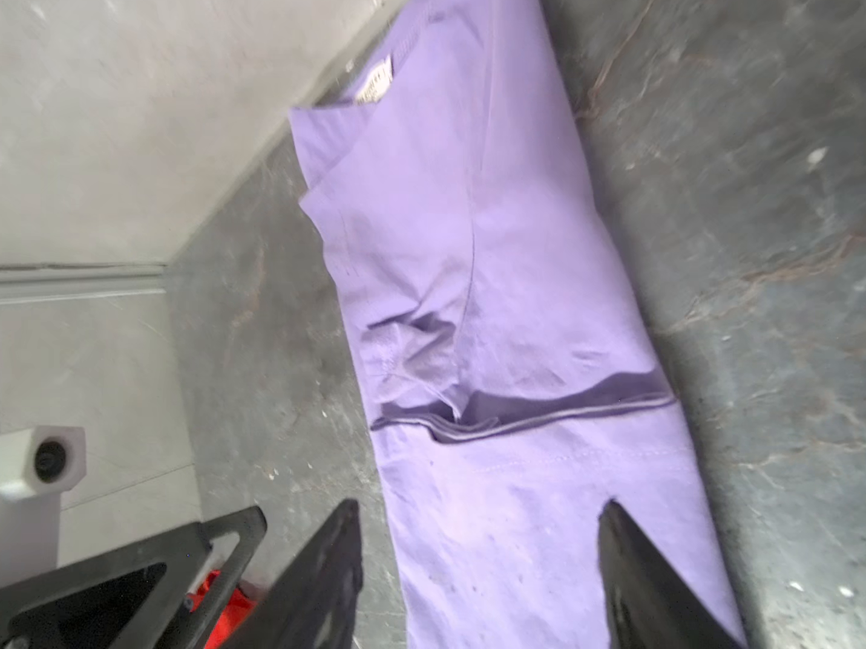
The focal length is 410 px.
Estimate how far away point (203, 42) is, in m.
0.274
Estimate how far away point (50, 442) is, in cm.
21.5
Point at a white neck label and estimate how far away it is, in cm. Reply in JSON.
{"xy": [374, 84], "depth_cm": 25.8}
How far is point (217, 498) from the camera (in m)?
0.518
